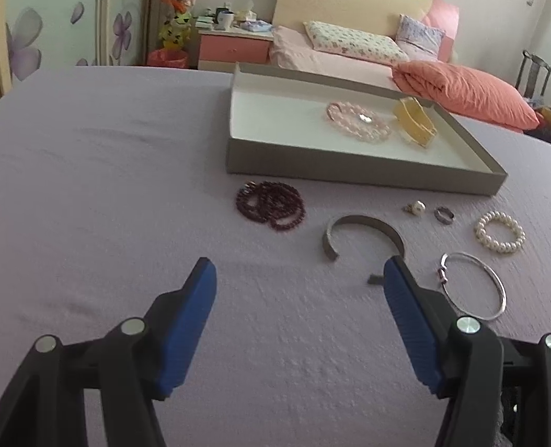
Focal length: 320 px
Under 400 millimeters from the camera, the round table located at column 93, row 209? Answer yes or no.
Yes

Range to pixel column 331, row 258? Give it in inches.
9.0 inches

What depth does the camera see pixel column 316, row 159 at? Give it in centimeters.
27.2 centimeters

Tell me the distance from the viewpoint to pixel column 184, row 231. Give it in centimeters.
22.4 centimeters

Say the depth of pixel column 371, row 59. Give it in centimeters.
172.6 centimeters

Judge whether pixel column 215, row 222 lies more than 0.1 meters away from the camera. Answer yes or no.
Yes

